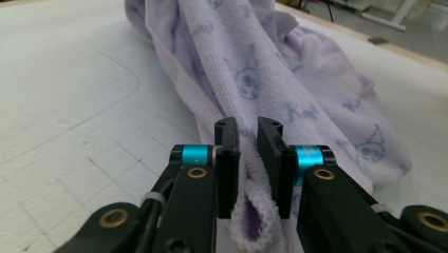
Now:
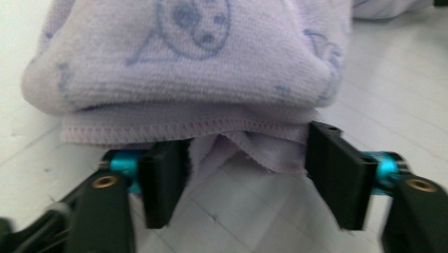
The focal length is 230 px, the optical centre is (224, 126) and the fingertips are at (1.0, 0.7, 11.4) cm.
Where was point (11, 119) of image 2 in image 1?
[56, 113]
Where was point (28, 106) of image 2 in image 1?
[67, 105]
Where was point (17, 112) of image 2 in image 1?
[60, 108]
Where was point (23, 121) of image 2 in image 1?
[65, 114]
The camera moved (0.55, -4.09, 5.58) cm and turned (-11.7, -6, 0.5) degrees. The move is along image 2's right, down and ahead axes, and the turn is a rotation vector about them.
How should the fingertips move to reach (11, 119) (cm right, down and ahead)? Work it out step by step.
In image 1: (56, 113)
Lens distortion: small
Corrected for the turn = (56, 113) rotated by (11.7, 6, -0.5) degrees = (86, 69)
Parallax in x = 86 − 11 = 75 px
Pixels from centre = 86 − 224 = -138 px
Depth = (focal length × move right − pixels from centre × move ahead) ÷ parallax = (230 × 0.55 − (-138) × 5.58) ÷ 75 = (126.5 − (-770.04)) ÷ 75 = 896.54 ÷ 75 = 12.0 cm
Right of the camera = (x − centre x) × depth ÷ focal length = (11 − 224) × 12.0 ÷ 230 = -11.1 cm
Down from the camera = (y − centre y) × depth ÷ focal length = (119 − 126) × 12.0 ÷ 230 = -0.4 cm
From the fingertips = (right, down, depth) − fingertips = (-11.1, -0.4, 12.0) − (1.0, 0.7, 11.4) = (-12.1, -1.1, 0.6) cm
Would the fingertips close on that exact spot? no
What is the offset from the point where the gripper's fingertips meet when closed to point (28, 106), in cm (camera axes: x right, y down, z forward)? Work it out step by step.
In image 1: (67, 105)
Lens distortion: small
Corrected for the turn = (67, 105) rotated by (11.7, 6, -0.5) degrees = (95, 60)
Parallax in x = 95 − 28 = 67 px
Pixels from centre = 95 − 224 = -129 px
Depth = (focal length × move right − pixels from centre × move ahead) ÷ parallax = (230 × 0.55 − (-129) × 5.58) ÷ 67 = (126.5 − (-719.82)) ÷ 67 = 846.32 ÷ 67 = 12.6 cm
Right of the camera ≈ -10.9 cm
Down from the camera ≈ -1.1 cm
From the fingertips = (right, down, depth) − fingertips = (-10.9, -1.1, 12.6) − (1.0, 0.7, 11.4) = (-11.9, -1.8, 1.2) cm
Would the fingertips close on that exact spot? no
